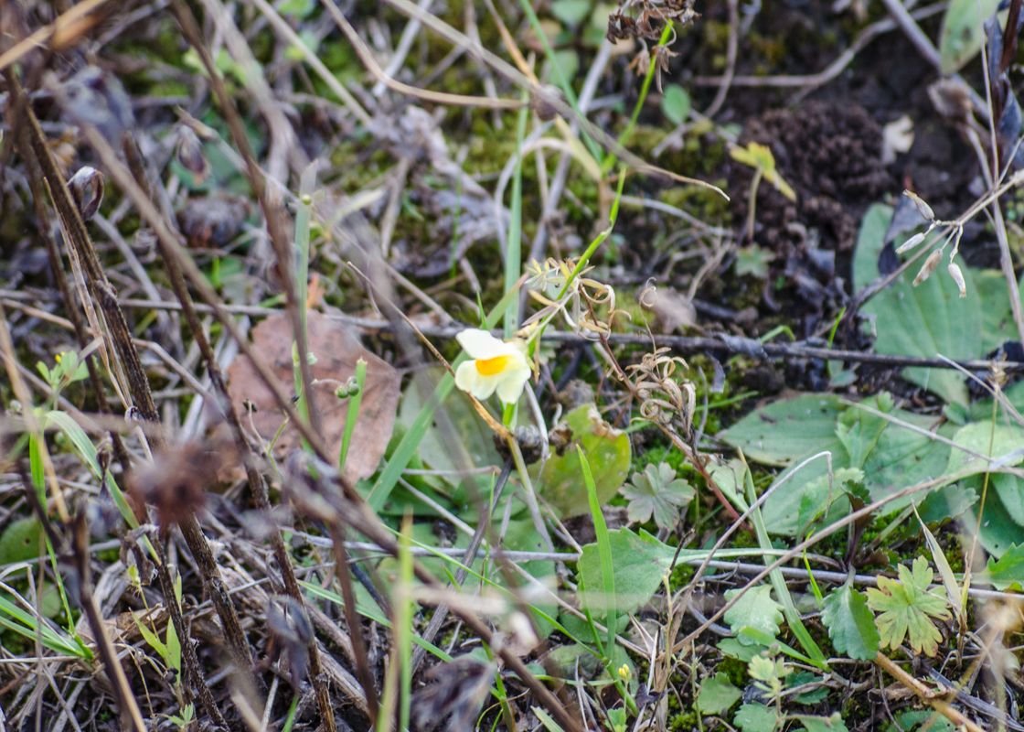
[request] Please identify which of the withered flower head seen at 177,481 and the green leaf seen at 930,314 is nearest the camera. Tell me briefly.
[reply] That would be the withered flower head.
[request] Tell me the distance from the camera to the dry plant debris seen at 324,391. Tell me briefly.
[reply] About 0.316 m from the camera.
[request] How far is the pale yellow flower from where the picture was taken? Tell me briefly.
[reply] Approximately 0.261 m.
[request] Which of point 723,475 or point 333,54 is the shorter distance from the camera? Tell me briefly.
[reply] Point 723,475 is nearer.
[request] Depth to point 854,213, please. Tell me briefly.
[reply] Roughly 0.342 m from the viewpoint.
[request] is point 397,143 closer than 0.2 m to the camera
True or false?
[reply] false
